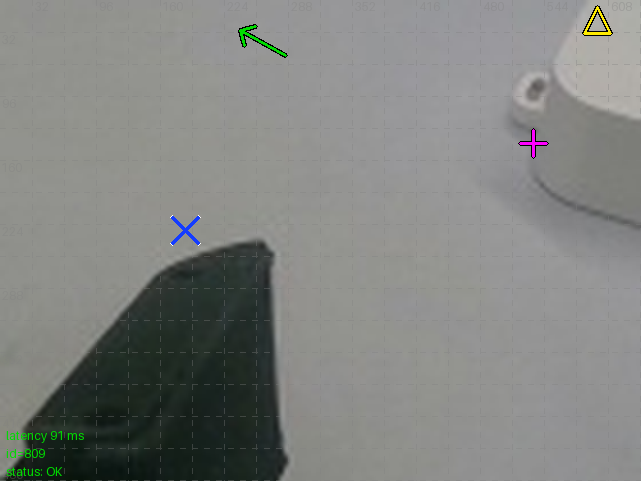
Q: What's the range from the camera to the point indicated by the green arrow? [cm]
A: 30.2 centimeters
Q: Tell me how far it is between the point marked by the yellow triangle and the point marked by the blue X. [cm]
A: 11.6 centimeters
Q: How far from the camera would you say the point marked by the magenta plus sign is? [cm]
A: 24.9 centimeters
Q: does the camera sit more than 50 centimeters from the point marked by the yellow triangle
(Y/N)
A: N
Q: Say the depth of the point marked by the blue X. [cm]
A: 23.8 centimeters
